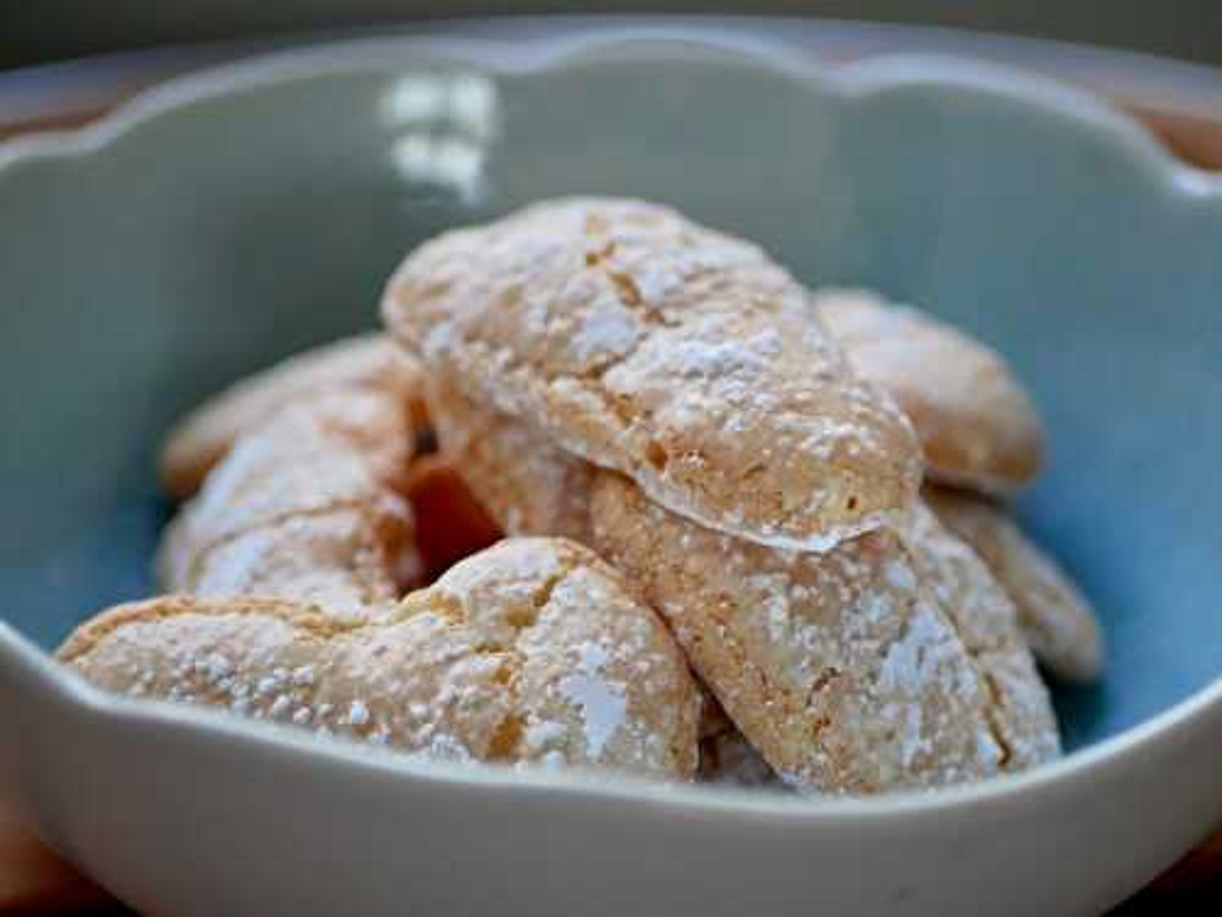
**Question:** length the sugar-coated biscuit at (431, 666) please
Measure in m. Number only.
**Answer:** 0.068

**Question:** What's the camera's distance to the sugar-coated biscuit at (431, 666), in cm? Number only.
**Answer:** 28.6

